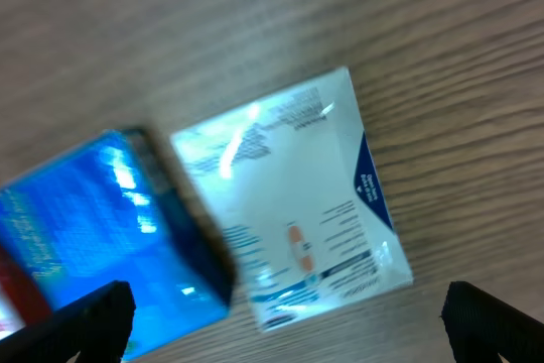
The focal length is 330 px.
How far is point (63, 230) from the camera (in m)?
0.16
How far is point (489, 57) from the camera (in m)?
0.17
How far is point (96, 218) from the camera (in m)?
0.16
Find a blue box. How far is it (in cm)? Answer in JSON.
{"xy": [89, 220], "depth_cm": 15.8}
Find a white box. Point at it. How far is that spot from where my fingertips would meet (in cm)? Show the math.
Where the fingertips would meet: pixel (283, 300), depth: about 9.5 cm
White box: pixel (277, 159), depth: about 14.4 cm
Forward = object depth - fingertip depth = 14.4 - 9.5 = 4.9 cm
Right of the fingertips: about -0.3 cm
Down from the fingertips: about -4.4 cm
Distance = sqrt(forward^2 + right^2 + down^2) = sqrt(4.9^2 + (-0.3)^2 + (-4.4)^2) = 6.6 cm
